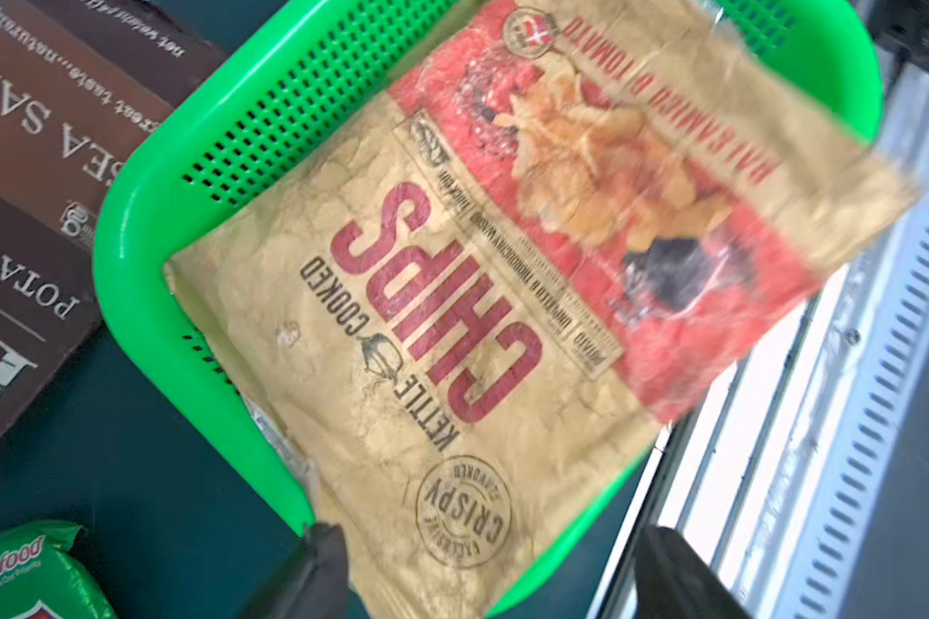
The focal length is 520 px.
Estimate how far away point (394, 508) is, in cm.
22.6
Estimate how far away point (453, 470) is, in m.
0.235
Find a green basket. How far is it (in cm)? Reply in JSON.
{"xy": [313, 61], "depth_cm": 27.3}
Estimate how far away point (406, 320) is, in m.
0.246
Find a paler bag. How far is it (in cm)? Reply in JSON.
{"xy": [549, 234], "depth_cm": 25.4}
